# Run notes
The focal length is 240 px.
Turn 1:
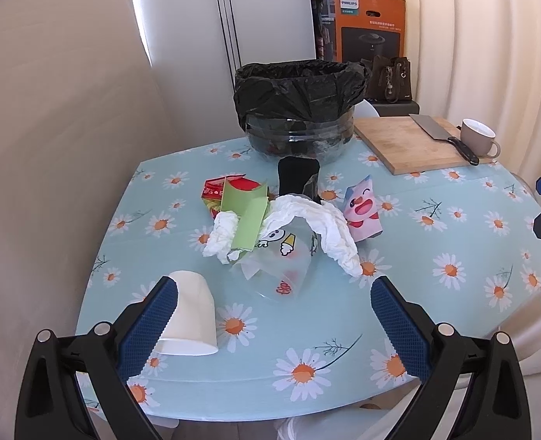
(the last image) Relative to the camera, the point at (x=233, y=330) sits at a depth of 0.263 m.
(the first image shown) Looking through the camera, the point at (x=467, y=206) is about 0.342 m away.
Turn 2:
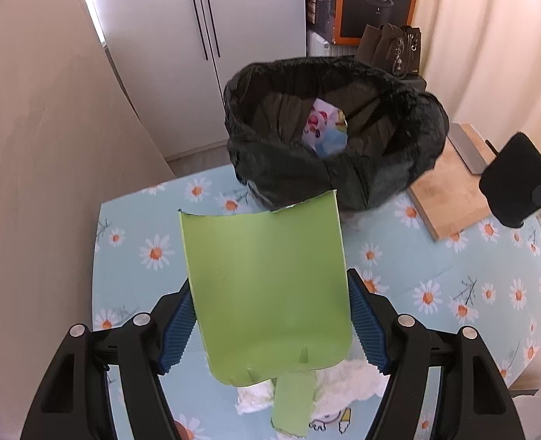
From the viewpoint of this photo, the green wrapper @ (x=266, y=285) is 0.111 m away.
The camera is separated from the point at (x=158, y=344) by 0.066 m.
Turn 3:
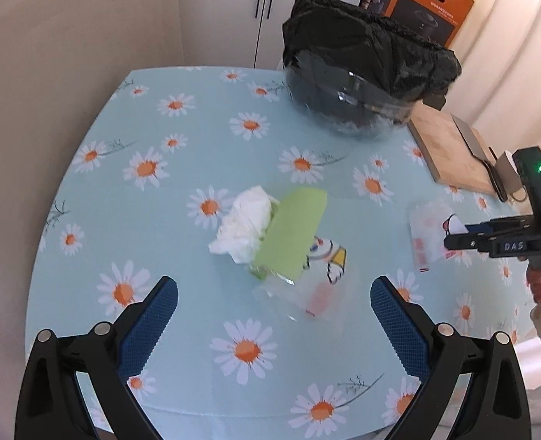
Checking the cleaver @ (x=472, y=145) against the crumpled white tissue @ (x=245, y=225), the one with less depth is the crumpled white tissue.
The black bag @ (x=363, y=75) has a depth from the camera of 0.233 m.
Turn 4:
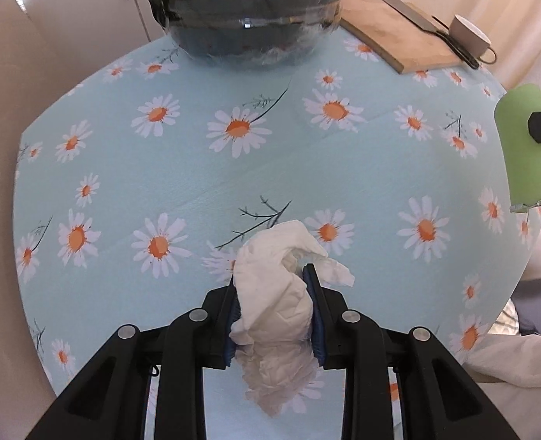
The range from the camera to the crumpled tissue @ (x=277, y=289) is 0.083 m.
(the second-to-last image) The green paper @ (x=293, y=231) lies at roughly 0.184 m from the camera.
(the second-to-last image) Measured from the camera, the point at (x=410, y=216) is 0.301 m away.
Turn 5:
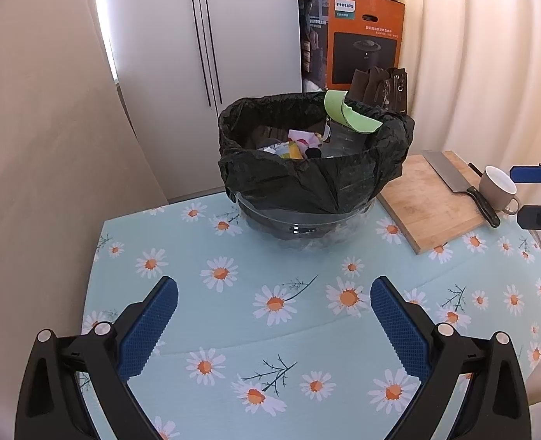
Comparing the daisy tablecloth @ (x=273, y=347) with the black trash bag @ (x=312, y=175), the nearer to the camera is the black trash bag.
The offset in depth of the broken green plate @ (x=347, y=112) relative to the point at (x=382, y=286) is 0.186 m.
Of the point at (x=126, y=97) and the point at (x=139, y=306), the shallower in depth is the point at (x=139, y=306).
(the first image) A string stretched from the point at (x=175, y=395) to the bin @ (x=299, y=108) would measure 0.440 m.
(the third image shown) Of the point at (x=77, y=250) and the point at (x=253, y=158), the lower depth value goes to the point at (x=77, y=250).
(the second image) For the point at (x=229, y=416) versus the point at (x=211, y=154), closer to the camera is the point at (x=229, y=416).
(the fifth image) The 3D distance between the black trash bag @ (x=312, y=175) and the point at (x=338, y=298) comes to 0.187 m.
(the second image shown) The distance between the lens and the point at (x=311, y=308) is 0.108 m.
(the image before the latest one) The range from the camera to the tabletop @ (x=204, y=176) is 0.207 m.
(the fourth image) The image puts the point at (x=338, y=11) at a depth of 0.193 m.
